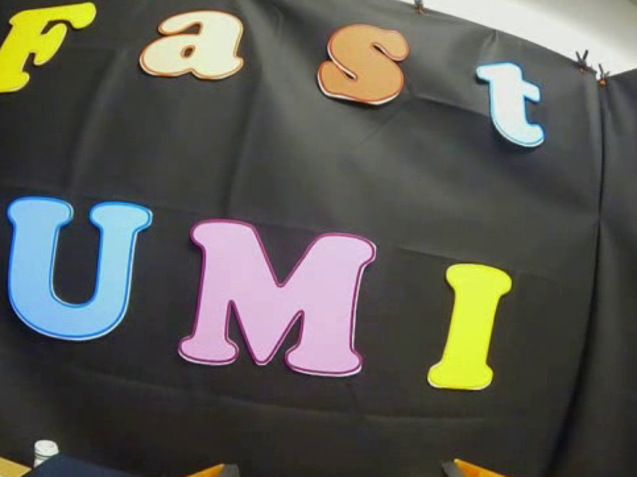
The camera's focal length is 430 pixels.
what depth is the surface at (75,128) at
No need to be exact.
30 inches

Estimate the extra distance from the camera to the surface at (393,20) compared with the surface at (222,446). No need to be exact.
5 inches

What distance is the surface at (450,436) from the camera at? No need to be exact.
30 inches

